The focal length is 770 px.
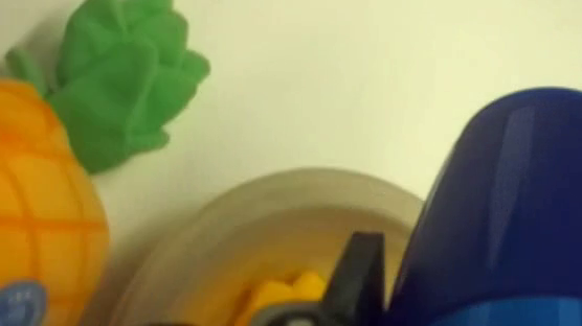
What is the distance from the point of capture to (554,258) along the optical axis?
13.0 centimetres

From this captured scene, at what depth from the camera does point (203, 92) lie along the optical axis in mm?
294

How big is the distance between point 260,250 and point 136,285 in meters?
0.04

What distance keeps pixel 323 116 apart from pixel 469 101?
0.08m

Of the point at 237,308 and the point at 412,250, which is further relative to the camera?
the point at 237,308

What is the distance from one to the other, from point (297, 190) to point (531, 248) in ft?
0.44

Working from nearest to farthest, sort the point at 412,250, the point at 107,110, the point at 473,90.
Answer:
the point at 412,250 → the point at 107,110 → the point at 473,90

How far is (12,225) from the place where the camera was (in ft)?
0.59

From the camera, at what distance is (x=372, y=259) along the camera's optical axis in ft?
0.47

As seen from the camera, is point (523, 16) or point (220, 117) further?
point (523, 16)

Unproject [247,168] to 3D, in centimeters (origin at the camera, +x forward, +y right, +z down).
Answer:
(29.3, -1.6, 0.2)

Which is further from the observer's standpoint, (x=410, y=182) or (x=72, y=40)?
(x=410, y=182)

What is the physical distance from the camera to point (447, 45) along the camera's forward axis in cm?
35.1

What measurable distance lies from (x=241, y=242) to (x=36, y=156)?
0.08 m

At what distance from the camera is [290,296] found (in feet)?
0.87

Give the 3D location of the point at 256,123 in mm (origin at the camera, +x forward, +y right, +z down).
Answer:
(300, -13, -15)

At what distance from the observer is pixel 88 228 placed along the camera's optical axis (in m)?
0.20

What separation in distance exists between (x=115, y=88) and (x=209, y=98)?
69 millimetres

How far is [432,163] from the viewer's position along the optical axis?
0.33m

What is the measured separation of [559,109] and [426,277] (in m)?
0.06

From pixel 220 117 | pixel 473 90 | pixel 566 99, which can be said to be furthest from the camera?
pixel 473 90

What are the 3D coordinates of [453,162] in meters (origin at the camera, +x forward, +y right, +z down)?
(0.176, 0.038, 0.000)

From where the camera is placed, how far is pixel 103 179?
0.887 feet
